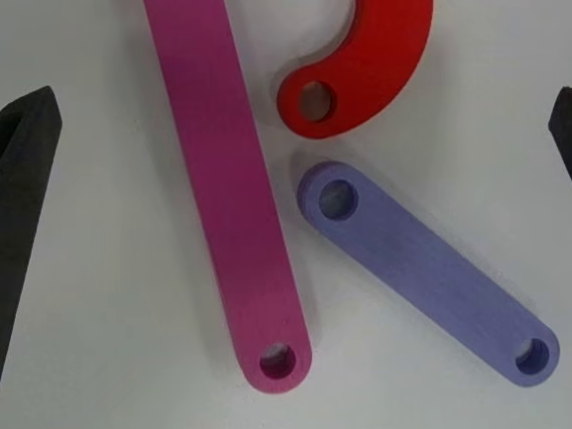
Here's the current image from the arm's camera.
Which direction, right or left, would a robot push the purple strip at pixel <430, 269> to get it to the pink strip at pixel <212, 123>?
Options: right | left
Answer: left
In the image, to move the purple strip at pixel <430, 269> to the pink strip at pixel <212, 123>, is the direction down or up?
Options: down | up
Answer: up
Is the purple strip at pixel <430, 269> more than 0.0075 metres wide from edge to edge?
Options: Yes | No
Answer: Yes
